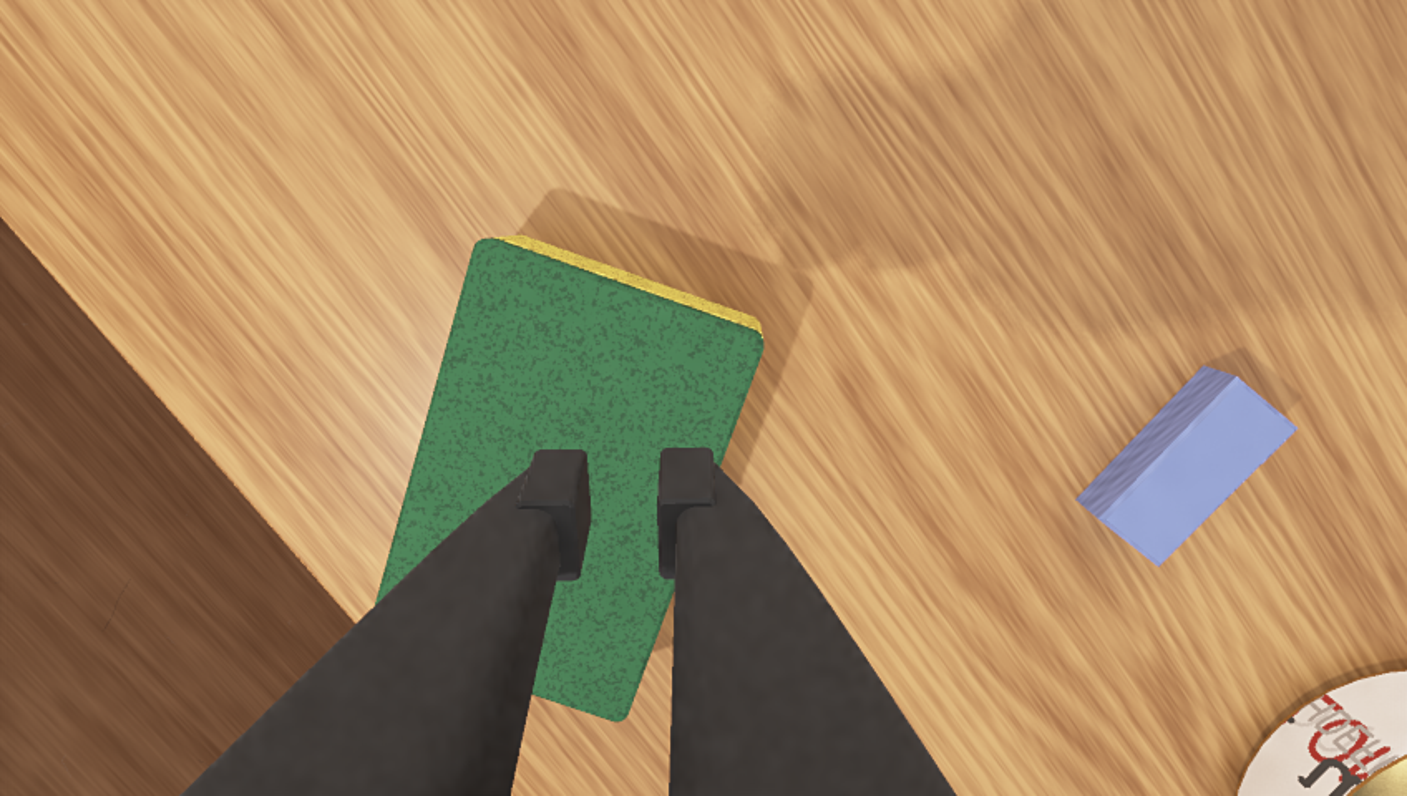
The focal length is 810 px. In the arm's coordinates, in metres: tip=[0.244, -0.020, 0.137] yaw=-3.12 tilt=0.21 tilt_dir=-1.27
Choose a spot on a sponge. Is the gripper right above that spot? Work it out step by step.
Sponge: at (594, 392)
Where the gripper would land: (663, 395)
Gap right in the picture ≈ -0.015 m
Gap up in the picture ≈ 0.000 m
Picture right, in the arm's axes = (cos(yaw), sin(yaw)) = (cos(-3.12), sin(-3.12)) = (-1.000, -0.022)
Picture up, in the arm's axes = (-sin(yaw), cos(yaw)) = (0.022, -1.000)
Move = gap right · picture right + gap up · picture up = -0.015 · (-1.000, -0.022) + 0.000 · (0.022, -1.000) = (0.015, 0.000) m
New position = tip + move = (0.244, -0.020) + (0.015, 0.000) = (0.259, -0.020) m
Length of the move = √(0.015² + 0.000²) = 0.015 m
Lined up (within 0.02 m)? 0.015 < 0.02, so yes
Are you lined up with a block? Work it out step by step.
Block: at (1185, 463)
Where the gripper would land: (663, 395)
Gap right in the picture ≈ 0.122 m
Gap up in the picture ≈ -0.021 m
Picture right, in the arm's axes = (cos(yaw), sin(yaw)) = (cos(-3.12), sin(-3.12)) = (-1.000, -0.022)
Picture up, in the arm's axes = (-sin(yaw), cos(yaw)) = (0.022, -1.000)
Move = gap right · picture right + gap up · picture up = 0.122 · (-1.000, -0.022) + (-0.021) · (0.022, -1.000) = (-0.122, 0.018) m
New position = tip + move = (0.244, -0.020) + (-0.122, 0.018) = (0.122, -0.002) m
Length of the move = √((-0.122)² + 0.018²) = 0.123 m
Lined up (within 0.02 m)? 0.123 ≥ 0.02, so no
